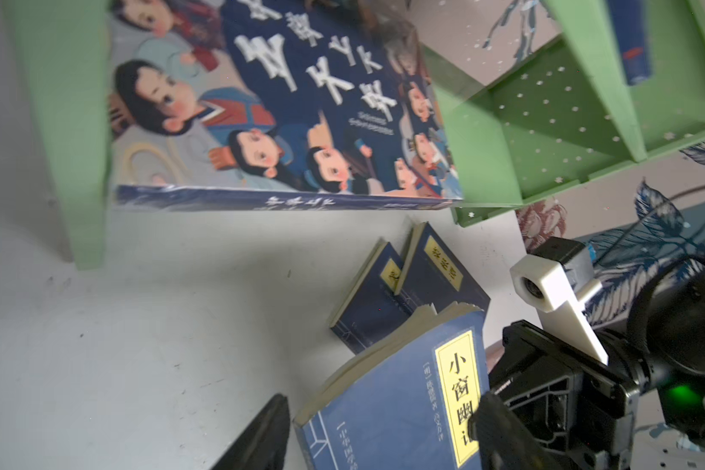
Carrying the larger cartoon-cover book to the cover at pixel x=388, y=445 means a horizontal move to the right in the frame.
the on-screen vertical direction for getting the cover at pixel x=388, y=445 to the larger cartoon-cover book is up
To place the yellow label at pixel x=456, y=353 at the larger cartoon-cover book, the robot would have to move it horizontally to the left in the image.
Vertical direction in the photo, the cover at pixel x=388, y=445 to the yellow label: up.
